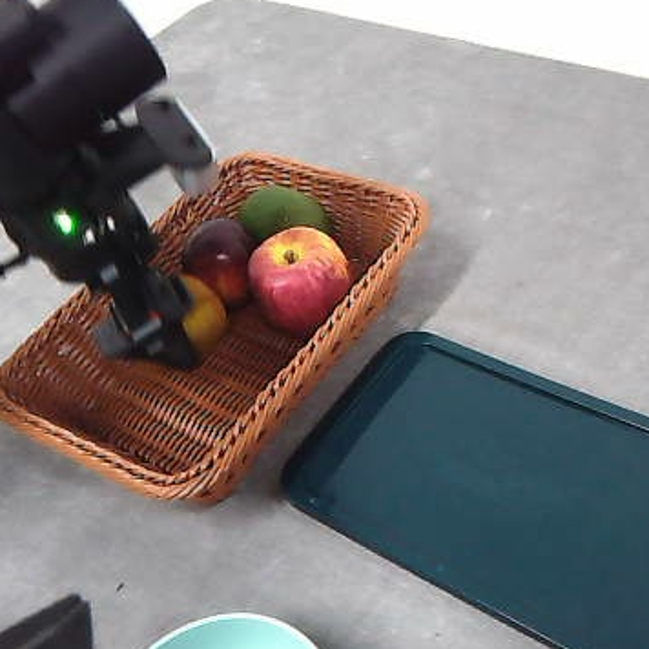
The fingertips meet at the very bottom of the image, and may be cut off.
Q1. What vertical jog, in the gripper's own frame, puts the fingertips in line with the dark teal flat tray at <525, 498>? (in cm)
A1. 15.1 cm down.

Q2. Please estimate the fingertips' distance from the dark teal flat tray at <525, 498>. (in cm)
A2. 38.3 cm.

